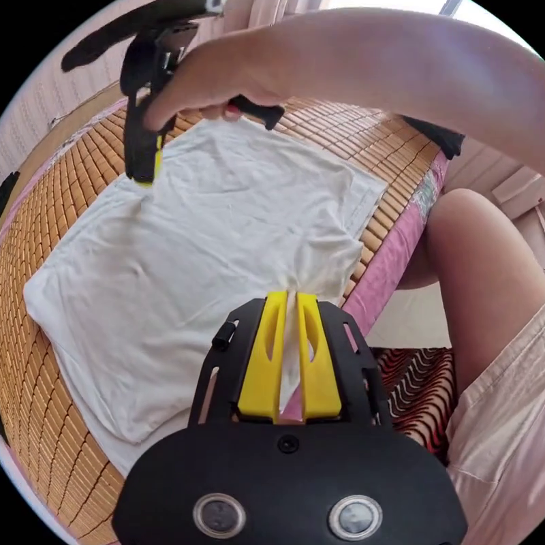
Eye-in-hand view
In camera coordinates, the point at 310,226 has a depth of 224 millimetres.
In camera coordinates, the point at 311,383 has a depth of 64 millimetres.
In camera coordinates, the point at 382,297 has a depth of 233 millimetres.
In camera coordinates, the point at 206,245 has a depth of 208 millimetres.
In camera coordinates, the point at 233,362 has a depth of 74 millimetres.
